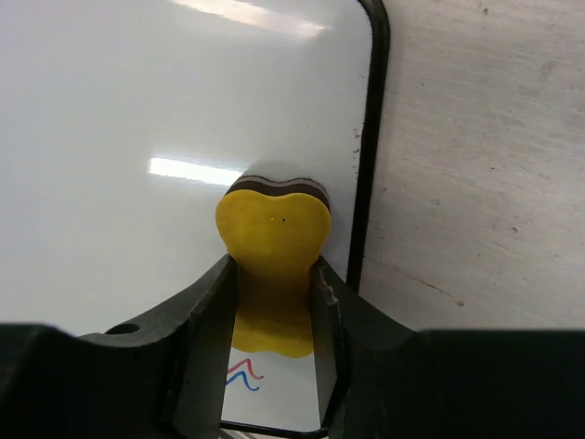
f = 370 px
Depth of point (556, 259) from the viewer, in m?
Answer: 0.12m.
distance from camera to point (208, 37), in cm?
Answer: Around 15cm.
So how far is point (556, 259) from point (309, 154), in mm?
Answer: About 93mm, straight-line.
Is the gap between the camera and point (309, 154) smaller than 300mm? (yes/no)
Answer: yes
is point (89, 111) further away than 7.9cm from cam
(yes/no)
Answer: yes
